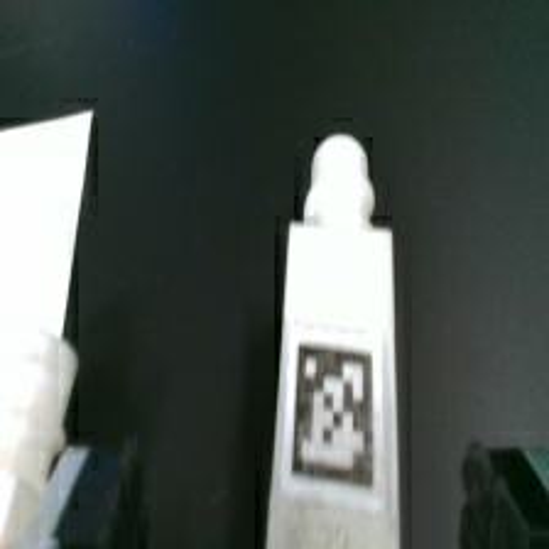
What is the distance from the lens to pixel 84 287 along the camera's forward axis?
0.151 m

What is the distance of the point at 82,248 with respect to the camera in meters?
0.157

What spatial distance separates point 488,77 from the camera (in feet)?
0.553

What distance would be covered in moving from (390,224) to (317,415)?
0.227 ft

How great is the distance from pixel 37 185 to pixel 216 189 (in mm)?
79

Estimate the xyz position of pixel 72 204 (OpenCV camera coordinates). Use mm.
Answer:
(-87, -16, 164)

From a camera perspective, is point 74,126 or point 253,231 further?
point 74,126

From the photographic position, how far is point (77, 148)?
17.4 cm

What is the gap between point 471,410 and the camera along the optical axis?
125mm

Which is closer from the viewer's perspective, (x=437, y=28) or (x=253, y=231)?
(x=253, y=231)

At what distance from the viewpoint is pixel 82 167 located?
0.170m

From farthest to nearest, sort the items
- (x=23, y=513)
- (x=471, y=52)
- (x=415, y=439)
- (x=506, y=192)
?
(x=471, y=52) → (x=506, y=192) → (x=415, y=439) → (x=23, y=513)

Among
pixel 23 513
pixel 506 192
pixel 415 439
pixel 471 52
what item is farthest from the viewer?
pixel 471 52

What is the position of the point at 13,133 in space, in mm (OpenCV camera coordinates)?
(-123, -36, 180)

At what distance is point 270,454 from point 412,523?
0.146 ft

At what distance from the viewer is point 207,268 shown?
5.90 inches

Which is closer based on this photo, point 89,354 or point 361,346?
point 361,346

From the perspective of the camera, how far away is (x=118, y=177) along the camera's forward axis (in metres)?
0.167

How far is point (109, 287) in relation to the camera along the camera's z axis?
5.91 inches

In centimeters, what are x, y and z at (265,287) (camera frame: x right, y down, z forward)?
(-0.5, 0.4, 14.5)

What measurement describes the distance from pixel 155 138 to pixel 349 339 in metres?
0.110

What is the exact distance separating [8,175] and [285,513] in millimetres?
156
